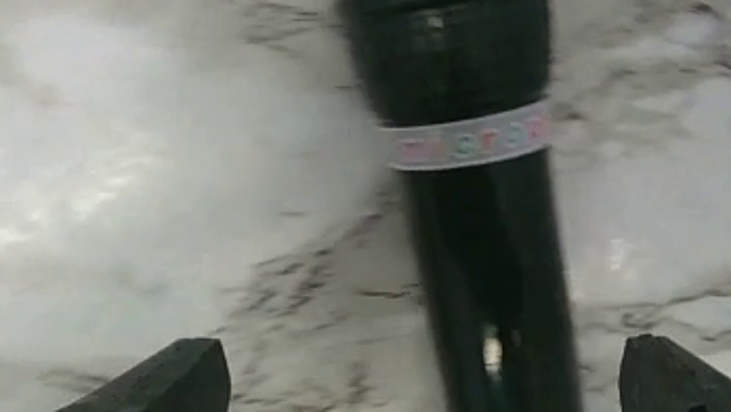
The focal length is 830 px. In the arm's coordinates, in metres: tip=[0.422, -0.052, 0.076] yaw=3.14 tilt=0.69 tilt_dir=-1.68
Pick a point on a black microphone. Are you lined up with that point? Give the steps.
Black microphone: at (473, 162)
Going straight down, the gripper lands at: (412, 285)
Gap right in the image ≈ 0.012 m
Gap up in the image ≈ 0.033 m
Image right, in the arm's axes = (cos(yaw), sin(yaw)) = (cos(3.14), sin(3.14)) = (-1.000, 0.002)
Image up, in the arm's axes = (-sin(yaw), cos(yaw)) = (-0.002, -1.000)
Move = gap right × image right + gap up × image up = 0.012 × (-1.000, 0.002) + 0.033 × (-0.002, -1.000) = (-0.012, -0.033) m
Goal = tip + move = (0.422, -0.052) + (-0.012, -0.033) = (0.410, -0.085) m
Length of the move = √((-0.012)² + (-0.033)²) = 0.035 m
Lined up (within 0.02 m)? 0.035 ≥ 0.02, so no
